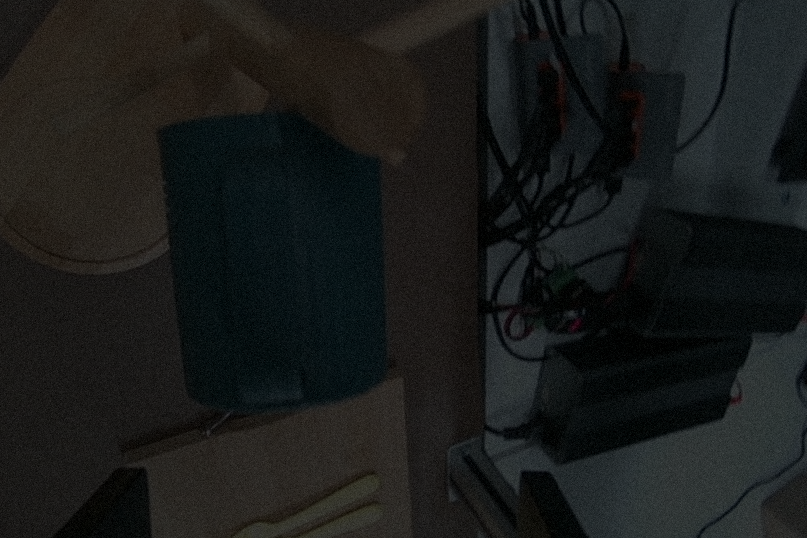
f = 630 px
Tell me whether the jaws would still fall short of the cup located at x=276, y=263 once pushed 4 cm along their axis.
nope
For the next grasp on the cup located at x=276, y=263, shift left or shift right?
left
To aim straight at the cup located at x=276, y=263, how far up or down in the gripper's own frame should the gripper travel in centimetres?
up 6.2
